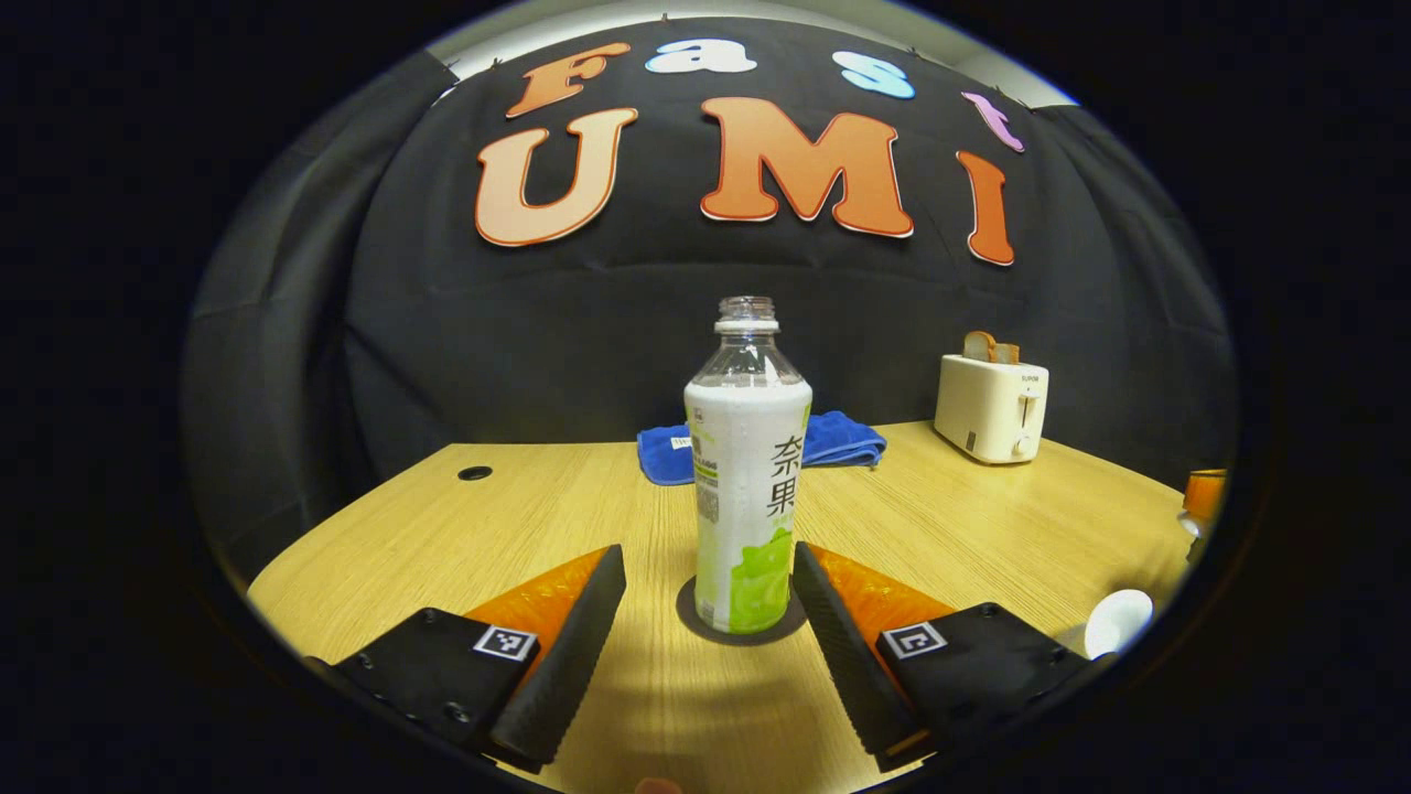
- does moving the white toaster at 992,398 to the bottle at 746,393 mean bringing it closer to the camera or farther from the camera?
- Closer.
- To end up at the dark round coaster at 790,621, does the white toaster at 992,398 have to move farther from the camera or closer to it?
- Closer.
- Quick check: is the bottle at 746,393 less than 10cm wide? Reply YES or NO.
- YES.
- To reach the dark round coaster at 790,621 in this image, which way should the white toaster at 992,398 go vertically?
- Down.
